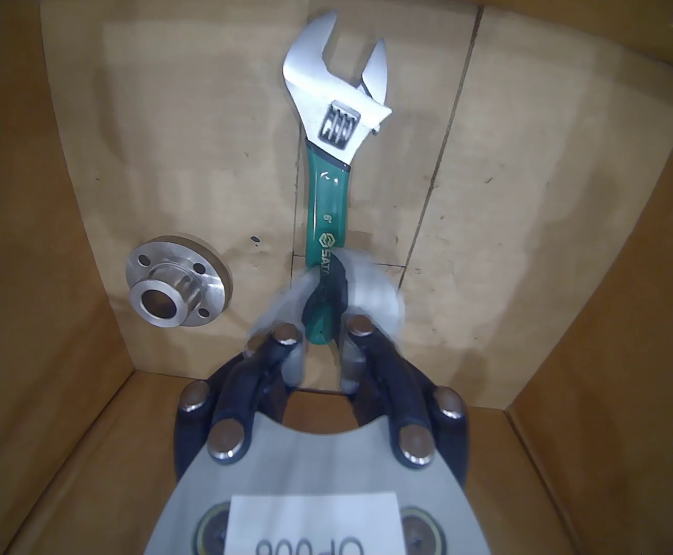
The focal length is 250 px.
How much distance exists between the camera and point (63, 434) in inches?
5.01

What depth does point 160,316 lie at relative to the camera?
131 millimetres

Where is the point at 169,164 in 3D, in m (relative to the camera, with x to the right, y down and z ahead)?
(-0.073, -0.048, 0.115)

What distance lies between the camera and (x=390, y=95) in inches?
3.82

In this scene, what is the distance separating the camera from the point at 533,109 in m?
0.10

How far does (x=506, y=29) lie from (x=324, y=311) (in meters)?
0.14

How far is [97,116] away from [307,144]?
0.10m

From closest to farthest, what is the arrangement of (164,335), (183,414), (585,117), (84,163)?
(183,414)
(585,117)
(84,163)
(164,335)

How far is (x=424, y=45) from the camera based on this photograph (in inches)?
3.47

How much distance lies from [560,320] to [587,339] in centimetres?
1.7

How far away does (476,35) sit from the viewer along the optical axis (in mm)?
85

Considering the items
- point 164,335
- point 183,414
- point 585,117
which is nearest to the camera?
point 183,414

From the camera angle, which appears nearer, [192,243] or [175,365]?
[192,243]

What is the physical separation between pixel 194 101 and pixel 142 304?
0.329 ft

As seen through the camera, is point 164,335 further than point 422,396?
Yes

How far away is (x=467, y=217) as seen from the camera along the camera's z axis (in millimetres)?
118

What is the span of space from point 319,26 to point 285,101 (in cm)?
2.9

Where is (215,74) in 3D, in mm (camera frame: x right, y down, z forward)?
(-44, -77, 97)

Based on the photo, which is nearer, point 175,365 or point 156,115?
point 156,115

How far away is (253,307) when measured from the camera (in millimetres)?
152

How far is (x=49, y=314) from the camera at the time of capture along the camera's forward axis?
0.12 meters

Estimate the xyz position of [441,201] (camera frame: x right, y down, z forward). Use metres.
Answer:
(0.054, -0.031, 0.116)

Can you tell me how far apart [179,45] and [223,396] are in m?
0.13
